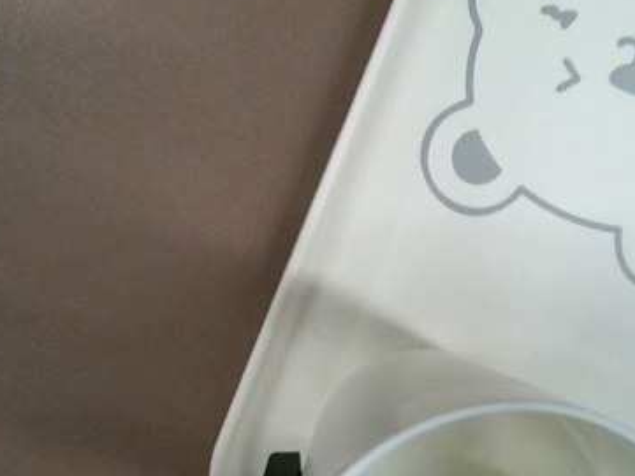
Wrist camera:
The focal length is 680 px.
[request] the camera and the surface at x=270, y=92 more than 8.3 cm apart?
[1] Yes
[2] No
[reply] 1
[request] what's the real distance the surface at x=270, y=92 to the surface at x=361, y=310
[1] 11.5 cm
[2] 6.6 cm
[3] 19.9 cm
[4] 3.8 cm
[reply] 2
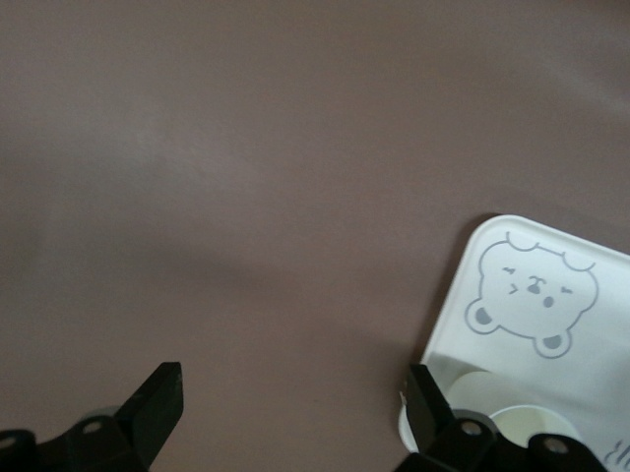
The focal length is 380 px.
[request] the camera and the surface at x=173, y=252 more than 65 cm apart?
[1] Yes
[2] No
[reply] 2
[request] what's the real distance the surface at x=173, y=252 to the surface at x=116, y=304
[1] 4.4 cm
[2] 7.2 cm
[reply] 2
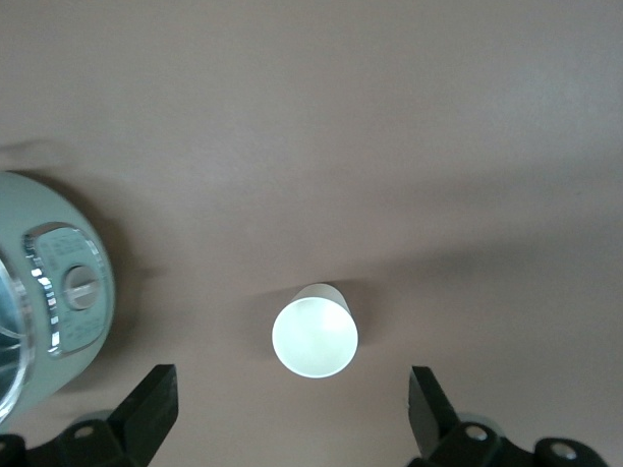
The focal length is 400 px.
[request] the camera and the surface at x=226, y=128 more than 28 cm apart?
[1] Yes
[2] No
[reply] 1
[request] what's the real distance the surface at x=2, y=168 to the surface at x=371, y=366
[1] 46.3 cm
[2] 84.4 cm
[3] 153.5 cm
[reply] 1
